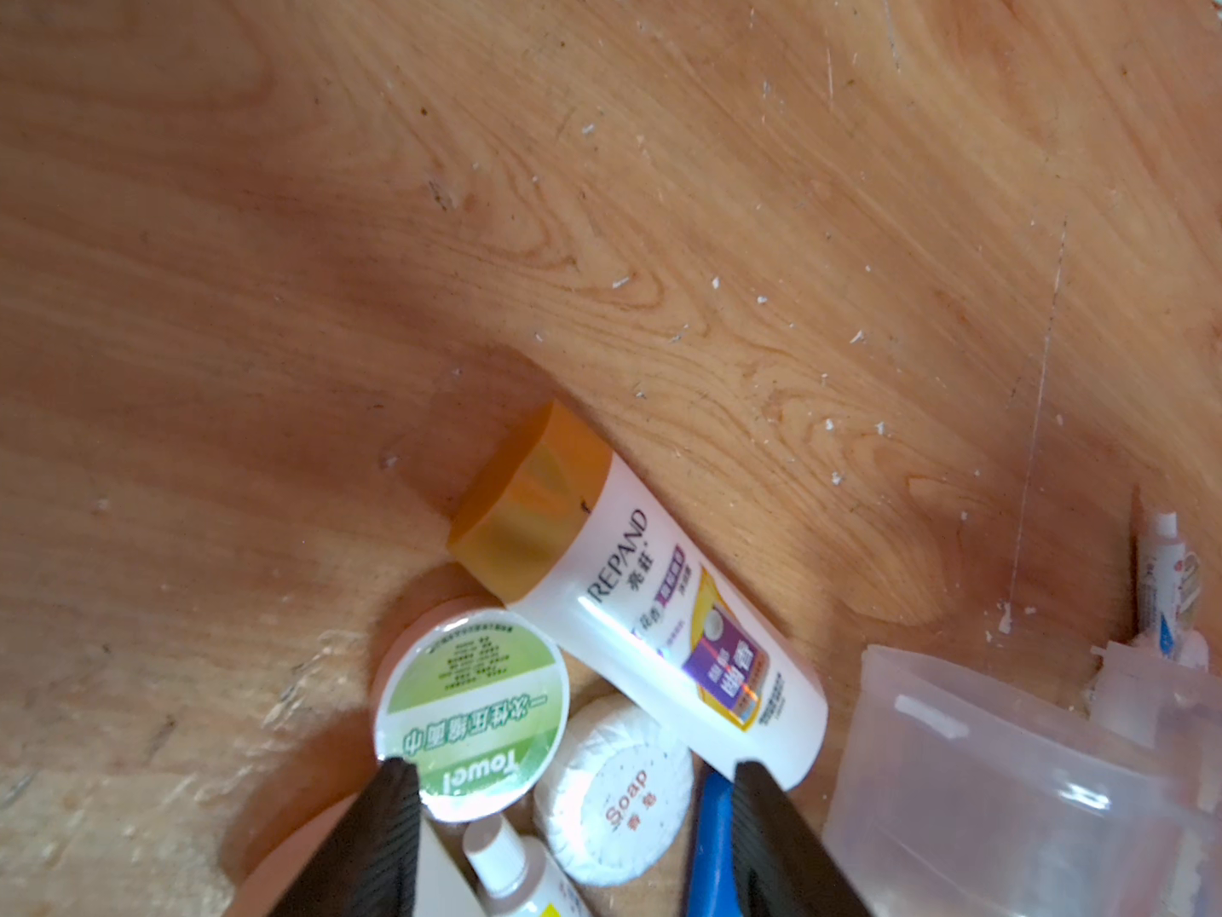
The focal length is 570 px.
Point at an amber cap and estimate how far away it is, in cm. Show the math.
Location: (537, 487)
Endpoints: (472, 574), (590, 428)
Size in pixels = √((590 - 472)² + (574 - 428)²) = 188 px
Physical size ≈ 3.9 cm
Depth = focal length · physical size / size in pixels = 570 · 3.9 / 188 = 11.8 cm
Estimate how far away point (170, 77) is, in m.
0.106
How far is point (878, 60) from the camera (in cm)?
19.7
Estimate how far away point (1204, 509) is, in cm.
35.7
